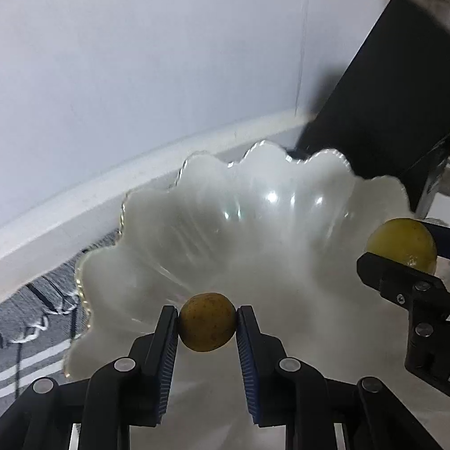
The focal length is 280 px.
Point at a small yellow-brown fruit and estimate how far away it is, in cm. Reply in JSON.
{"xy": [206, 327], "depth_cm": 10.4}
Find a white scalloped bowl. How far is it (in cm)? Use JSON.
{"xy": [270, 231], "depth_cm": 23.2}
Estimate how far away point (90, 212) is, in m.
0.226
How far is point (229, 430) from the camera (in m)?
0.146
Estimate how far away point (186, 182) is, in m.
0.207
